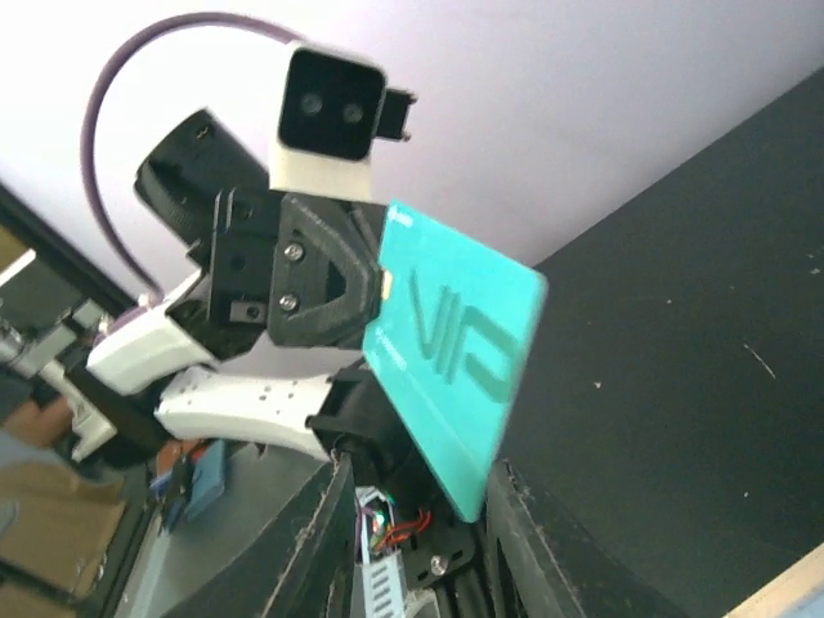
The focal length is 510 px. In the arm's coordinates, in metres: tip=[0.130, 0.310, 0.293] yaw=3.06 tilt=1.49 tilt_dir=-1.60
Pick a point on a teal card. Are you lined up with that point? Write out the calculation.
Teal card: at (447, 341)
Going straight down, the gripper lands at: (454, 518)
Error right in the picture ≈ 0.011 m
Error up in the picture ≈ 0.032 m
Picture right, in the arm's axes = (cos(yaw), sin(yaw)) = (cos(3.06), sin(3.06)) = (-0.997, 0.082)
Picture up, in the arm's axes = (-sin(yaw), cos(yaw)) = (-0.082, -0.997)
Move = error right * picture right + error up * picture up = 0.011 * (-0.997, 0.082) + 0.032 * (-0.082, -0.997) = (-0.014, -0.031) m
Goal = tip + move = (0.130, 0.310) + (-0.014, -0.031) = (0.116, 0.279) m
Distance to move = sqrt((-0.014)^2 + (-0.031)^2) = 0.034 m
Lined up (within 0.02 m)? 0.034 >= 0.02, so no
